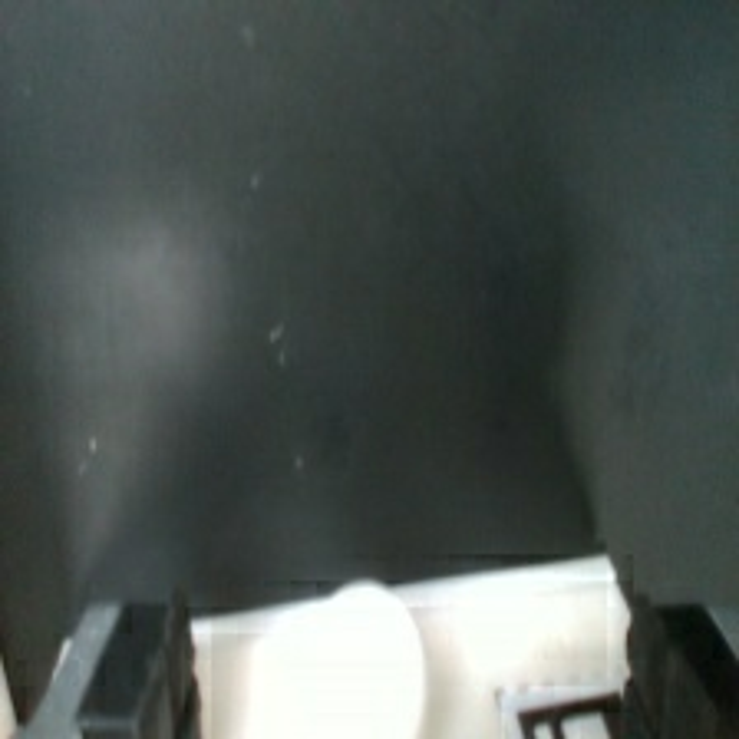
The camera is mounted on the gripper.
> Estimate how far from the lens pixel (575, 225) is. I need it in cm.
9.3 cm from the camera.
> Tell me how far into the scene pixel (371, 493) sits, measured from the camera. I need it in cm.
Roughly 10.2 cm.
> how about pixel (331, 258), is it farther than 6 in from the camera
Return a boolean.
false
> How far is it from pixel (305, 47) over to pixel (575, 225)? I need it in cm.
Roughly 5.0 cm.
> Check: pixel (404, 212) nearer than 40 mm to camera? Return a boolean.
false
